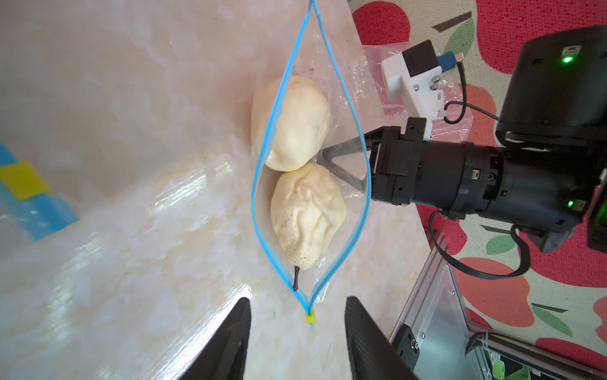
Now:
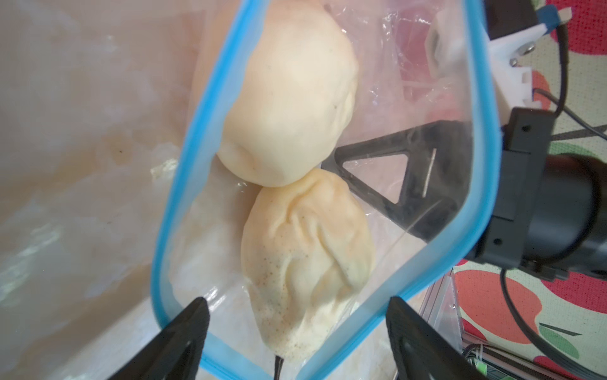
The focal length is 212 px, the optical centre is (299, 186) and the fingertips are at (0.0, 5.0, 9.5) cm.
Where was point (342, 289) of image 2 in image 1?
[327, 227]
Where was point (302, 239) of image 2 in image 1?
[303, 200]
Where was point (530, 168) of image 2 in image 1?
[414, 148]
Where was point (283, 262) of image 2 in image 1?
[294, 212]
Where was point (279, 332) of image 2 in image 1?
[295, 250]
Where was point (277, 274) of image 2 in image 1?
[291, 219]
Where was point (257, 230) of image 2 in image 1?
[279, 197]
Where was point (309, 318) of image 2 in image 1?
[310, 242]
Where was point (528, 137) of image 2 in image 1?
[413, 132]
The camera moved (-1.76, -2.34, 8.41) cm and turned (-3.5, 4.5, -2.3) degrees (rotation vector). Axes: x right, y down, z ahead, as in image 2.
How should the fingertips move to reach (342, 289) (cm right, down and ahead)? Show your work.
Same point in image 1: (327, 227)
Lens distortion: small
Corrected for the turn = (327, 227) rotated by (3.5, -4.5, 2.3) degrees = (309, 214)
Shift in y = 214 - 289 = -75 px
Pixels from centre = 214 - 186 = 28 px
Depth = (focal length * move down - pixels from centre * move ahead) / shift = (212 * (-2.34) - 28 * 8.41) / (-75) = (-496.08 - 235.48) / (-75) = -731.56 / (-75) = 9.8 cm
Right of the camera ~ 2.0 cm
Down from the camera ~ 4.4 cm
From the fingertips = (right, down, depth) - fingertips = (2.0, 4.4, 9.8) - (0.0, 5.0, 9.5) = (2.0, -0.6, 0.3) cm
Between the fingers? yes
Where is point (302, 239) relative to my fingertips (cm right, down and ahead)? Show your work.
Same point in image 1: (303, 200)
Lens distortion: small
Corrected for the turn = (303, 200) rotated by (3.5, -4.5, 2.3) degrees = (286, 187)
Shift in y = 187 - 239 = -52 px
Pixels from centre = 187 - 186 = 1 px
Depth = (focal length * move down - pixels from centre * move ahead) / shift = (212 * (-2.34) - 1 * 8.41) / (-52) = (-496.08 - 8.41) / (-52) = -504.49 / (-52) = 9.7 cm
Right of the camera = (x - centre x) * depth / focal length = (302 - 299) * 9.7 / 212 = 0.1 cm
Down from the camera = (y - centre y) * depth / focal length = (239 - 186) * 9.7 / 212 = 2.4 cm
From the fingertips = (right, down, depth) - fingertips = (0.1, 2.4, 9.7) - (0.0, 5.0, 9.5) = (0.1, -2.6, 0.2) cm
Between the fingers? no
